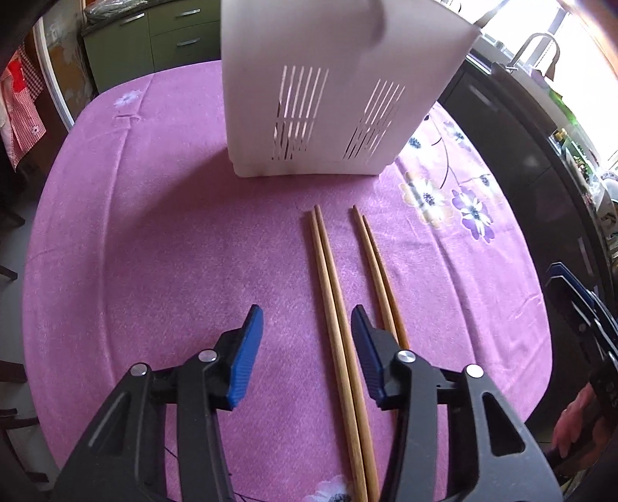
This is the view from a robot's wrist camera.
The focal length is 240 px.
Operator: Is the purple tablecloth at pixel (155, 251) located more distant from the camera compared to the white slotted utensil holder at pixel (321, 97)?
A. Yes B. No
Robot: A.
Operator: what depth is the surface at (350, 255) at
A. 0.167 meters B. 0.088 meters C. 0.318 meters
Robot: A.
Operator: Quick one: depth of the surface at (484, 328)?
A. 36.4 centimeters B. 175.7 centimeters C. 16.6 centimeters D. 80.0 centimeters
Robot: C.
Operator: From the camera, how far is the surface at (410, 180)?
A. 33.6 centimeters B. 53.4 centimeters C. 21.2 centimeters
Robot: C.
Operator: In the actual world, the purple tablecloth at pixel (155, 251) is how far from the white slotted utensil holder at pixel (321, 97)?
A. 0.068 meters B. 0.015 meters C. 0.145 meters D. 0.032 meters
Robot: C.
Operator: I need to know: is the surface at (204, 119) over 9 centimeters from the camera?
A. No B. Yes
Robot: B.
